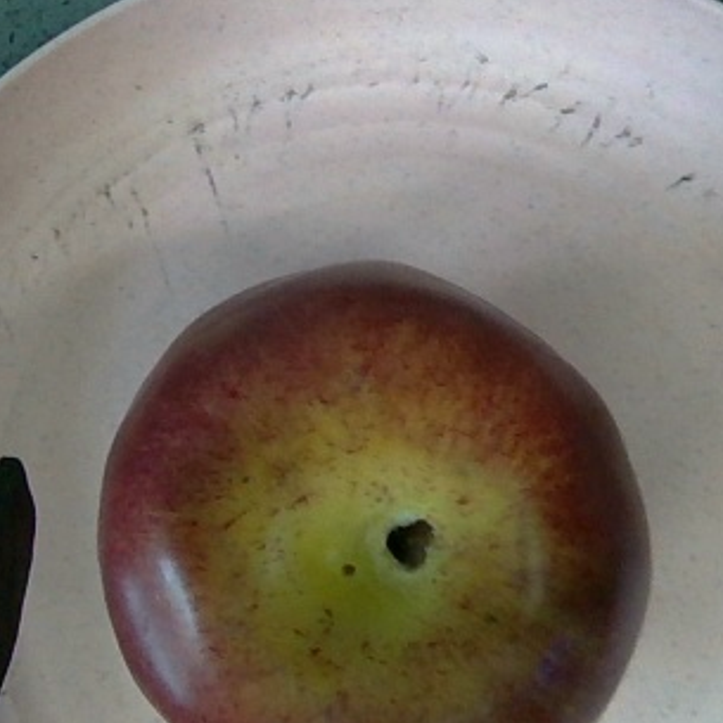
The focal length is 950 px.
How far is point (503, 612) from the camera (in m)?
0.105
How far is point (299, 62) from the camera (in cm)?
20.6
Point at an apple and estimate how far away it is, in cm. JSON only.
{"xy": [373, 534], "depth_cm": 11.0}
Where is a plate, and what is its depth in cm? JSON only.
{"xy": [536, 122], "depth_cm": 20.3}
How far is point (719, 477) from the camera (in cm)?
17.9
